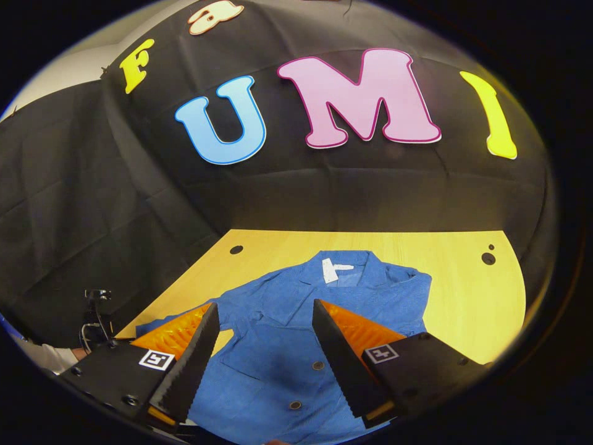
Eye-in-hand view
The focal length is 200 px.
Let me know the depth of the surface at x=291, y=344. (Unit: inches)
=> 12.9
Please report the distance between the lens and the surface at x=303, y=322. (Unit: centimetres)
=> 37.7
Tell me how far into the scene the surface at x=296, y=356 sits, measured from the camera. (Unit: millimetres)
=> 297
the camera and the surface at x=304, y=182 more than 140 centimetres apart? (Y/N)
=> N
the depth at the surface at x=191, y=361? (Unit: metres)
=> 0.062
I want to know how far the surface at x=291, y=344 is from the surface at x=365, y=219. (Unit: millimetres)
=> 458
